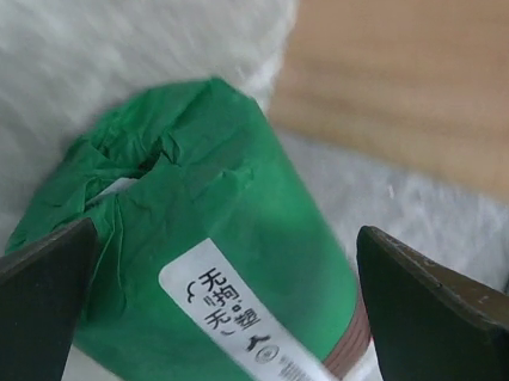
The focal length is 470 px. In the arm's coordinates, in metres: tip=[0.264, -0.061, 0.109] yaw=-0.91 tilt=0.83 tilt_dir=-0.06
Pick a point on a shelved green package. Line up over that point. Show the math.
Shelved green package: at (224, 308)
Spot straight below the gripper: (223, 232)
Error right in the image ≈ -0.009 m
Error up in the image ≈ -0.017 m
Image right, in the arm's axes = (cos(yaw), sin(yaw)) = (cos(-0.91), sin(-0.91)) = (0.614, -0.790)
Image up, in the arm's axes = (-sin(yaw), cos(yaw)) = (0.790, 0.614)
Move = error right · image right + error up · image up = -0.009 · (0.614, -0.790) + (-0.017) · (0.790, 0.614) = (-0.019, -0.003) m
New position = tip + move = (0.264, -0.061) + (-0.019, -0.003) = (0.245, -0.064) m
Length of the move = √((-0.019)² + (-0.003)²) = 0.019 m
Lined up already (within 0.02 m)? 0.019 < 0.02, so yes
